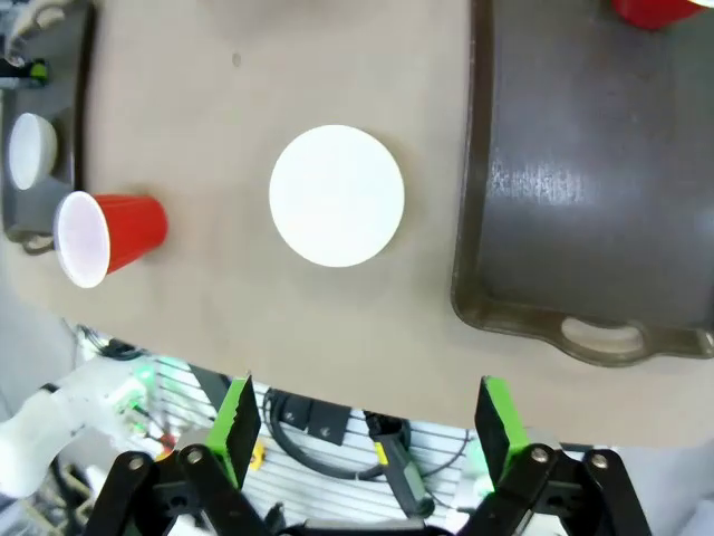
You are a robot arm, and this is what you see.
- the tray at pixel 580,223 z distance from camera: 30 centimetres
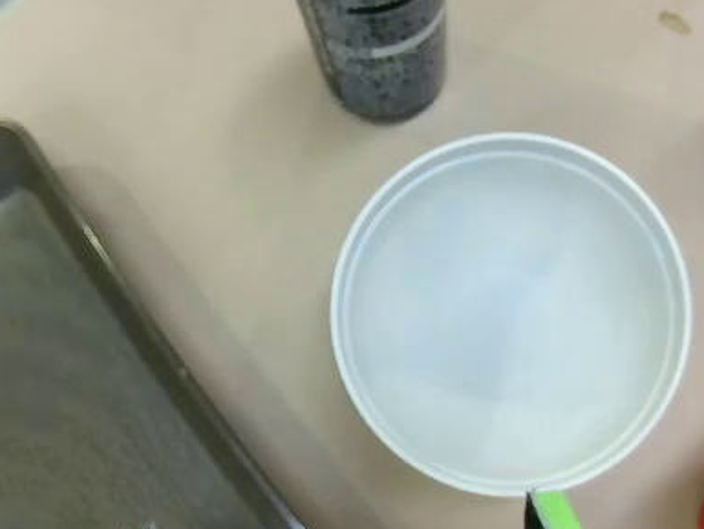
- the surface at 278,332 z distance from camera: 25 centimetres
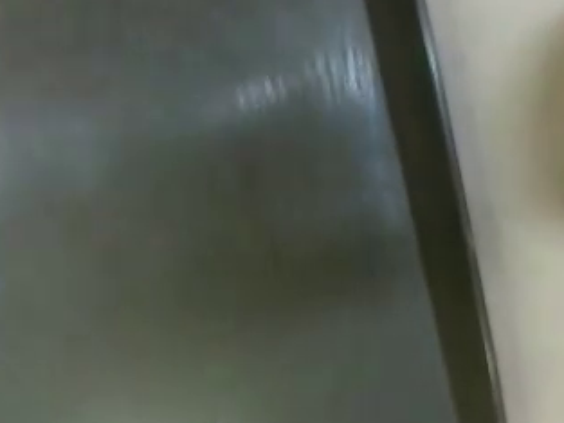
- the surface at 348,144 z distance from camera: 25 centimetres
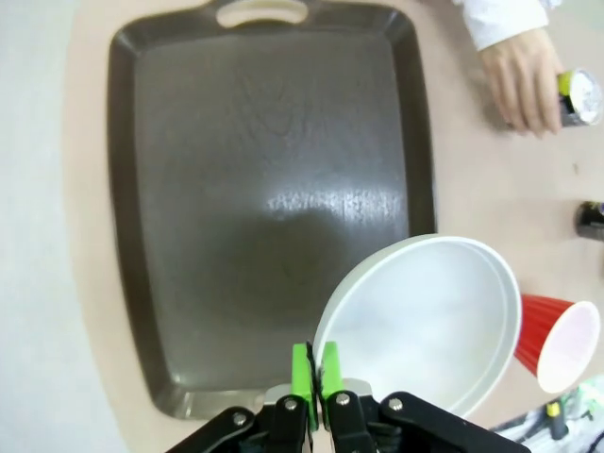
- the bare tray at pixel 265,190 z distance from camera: 30 centimetres
